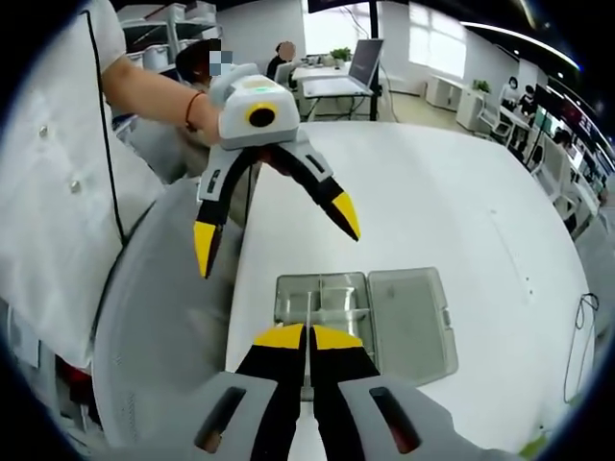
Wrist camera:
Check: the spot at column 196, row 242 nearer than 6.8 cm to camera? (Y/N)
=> N
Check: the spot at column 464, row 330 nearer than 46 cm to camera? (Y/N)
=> Y
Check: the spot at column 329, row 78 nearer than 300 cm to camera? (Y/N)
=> Y
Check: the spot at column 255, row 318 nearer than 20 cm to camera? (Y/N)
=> N
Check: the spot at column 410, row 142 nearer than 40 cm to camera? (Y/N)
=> N
